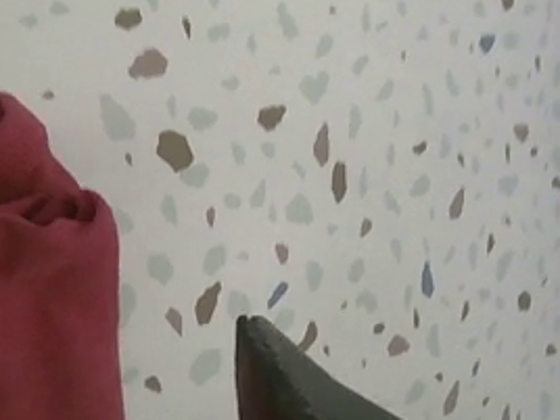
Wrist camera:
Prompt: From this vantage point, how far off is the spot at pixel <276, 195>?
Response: 39.4 cm.

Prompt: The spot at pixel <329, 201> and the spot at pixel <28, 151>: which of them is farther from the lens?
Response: The spot at pixel <329, 201>.

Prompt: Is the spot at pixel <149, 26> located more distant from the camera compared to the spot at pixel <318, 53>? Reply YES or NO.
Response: NO.

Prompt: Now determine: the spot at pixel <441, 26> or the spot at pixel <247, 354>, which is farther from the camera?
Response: The spot at pixel <441, 26>.

